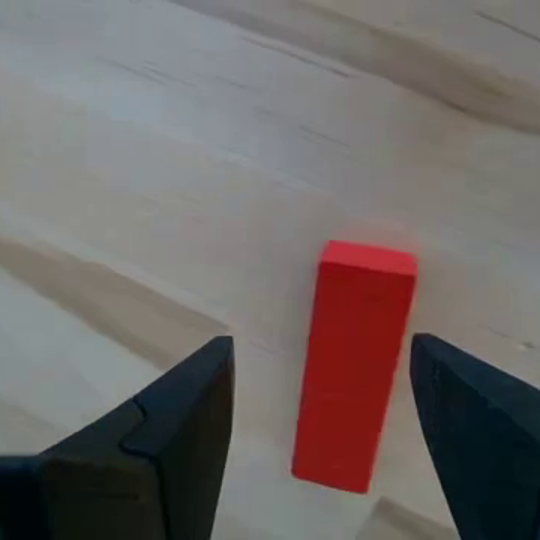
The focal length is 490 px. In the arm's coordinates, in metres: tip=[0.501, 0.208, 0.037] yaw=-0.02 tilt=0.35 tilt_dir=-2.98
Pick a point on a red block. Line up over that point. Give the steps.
Red block: pixel (354, 362)
Going straight down, the gripper lands at: (349, 313)
Error right in the image ≈ 0.003 m
Error up in the image ≈ -0.015 m
Image right, in the arm's axes = (cos(yaw), sin(yaw)) = (cos(-0.02), sin(-0.02)) = (1.000, -0.020)
Image up, in the arm's axes = (-sin(yaw), cos(yaw)) = (0.020, 1.000)
Move = error right * image right + error up * image up = 0.003 * (1.000, -0.020) + (-0.015) * (0.020, 1.000) = (0.003, -0.015) m
Target = tip + move = (0.501, 0.208) + (0.003, -0.015) = (0.504, 0.193) m
Length of the move = sqrt(0.003^2 + (-0.015)^2) = 0.015 m
Lined up before the move (within 0.02 m)? 0.015 < 0.02, so yes
